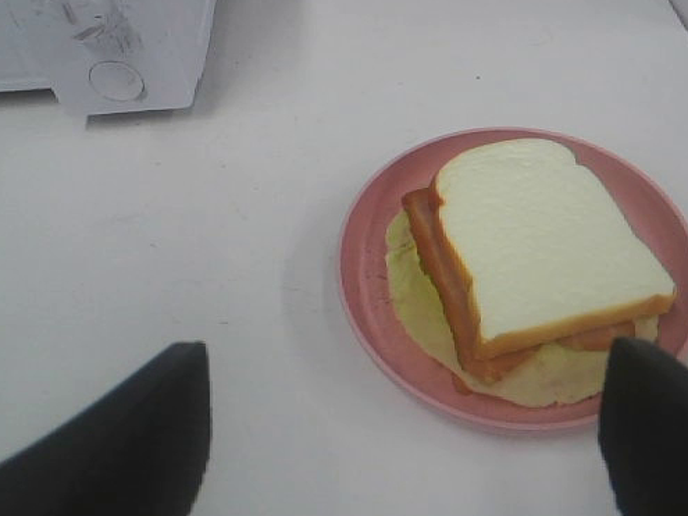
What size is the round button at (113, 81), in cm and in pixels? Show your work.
Physical size ≈ 3.5 cm
Opposite edges: (91, 81), (142, 81)
Apparent size = 142 - 91 = 51 px
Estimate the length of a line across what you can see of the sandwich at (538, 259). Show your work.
Physical size ≈ 12.5 cm
Opposite edges: (448, 339), (610, 197)
Apparent size = √((610 - 448)² + (339 - 197)²) = 215 px
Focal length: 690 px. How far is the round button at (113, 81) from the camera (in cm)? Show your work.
Distance = focal length · physical size / apparent size = 690 · 3.5 / 51 = 47.4 cm
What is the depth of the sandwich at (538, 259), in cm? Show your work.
Distance = focal length · physical size / apparent size = 690 · 12.5 / 215 = 40.1 cm
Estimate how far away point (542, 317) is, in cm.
34.9
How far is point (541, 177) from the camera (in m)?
0.41
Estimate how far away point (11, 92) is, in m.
0.56
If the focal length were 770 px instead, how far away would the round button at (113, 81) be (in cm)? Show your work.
Distance = focal length · physical size / apparent size = 770 · 3.5 / 51 = 52.8 cm
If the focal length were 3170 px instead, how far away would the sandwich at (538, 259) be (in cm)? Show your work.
Distance = focal length · physical size / apparent size = 3170 · 12.5 / 215 = 184.3 cm
